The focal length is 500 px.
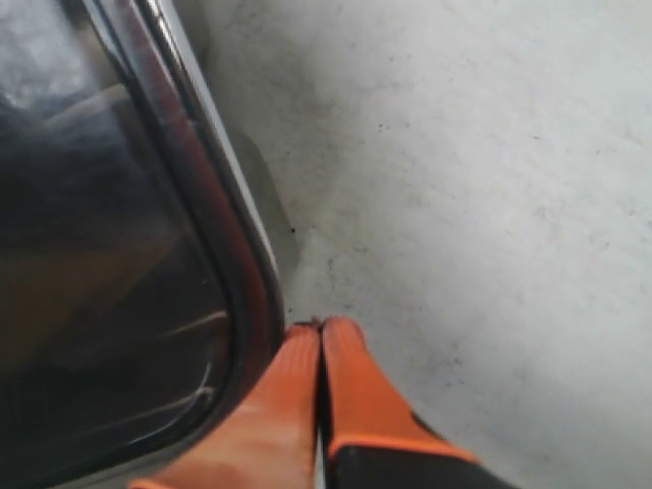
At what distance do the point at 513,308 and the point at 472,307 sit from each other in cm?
1.3

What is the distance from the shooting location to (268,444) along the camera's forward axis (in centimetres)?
6.9

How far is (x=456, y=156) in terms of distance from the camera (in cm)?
16.4

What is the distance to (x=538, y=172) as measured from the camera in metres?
0.160

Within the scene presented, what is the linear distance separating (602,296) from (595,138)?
50mm

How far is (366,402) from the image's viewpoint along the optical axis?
0.081 m

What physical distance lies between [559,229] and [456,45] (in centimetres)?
6.7

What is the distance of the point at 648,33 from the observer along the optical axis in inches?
5.83

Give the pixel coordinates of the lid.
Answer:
(101,255)

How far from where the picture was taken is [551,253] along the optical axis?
163 millimetres

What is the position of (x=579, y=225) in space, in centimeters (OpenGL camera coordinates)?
(8.0, -0.1, -16.0)

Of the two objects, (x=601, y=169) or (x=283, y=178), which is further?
(x=283, y=178)

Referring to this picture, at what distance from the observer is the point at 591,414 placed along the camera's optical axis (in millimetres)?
167

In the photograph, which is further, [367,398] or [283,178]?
[283,178]

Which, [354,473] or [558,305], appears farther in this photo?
[558,305]

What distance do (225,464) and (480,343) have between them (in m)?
0.127

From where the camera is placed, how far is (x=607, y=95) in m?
0.153

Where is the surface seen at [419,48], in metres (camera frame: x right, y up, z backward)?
(0.030, 0.056, -0.162)
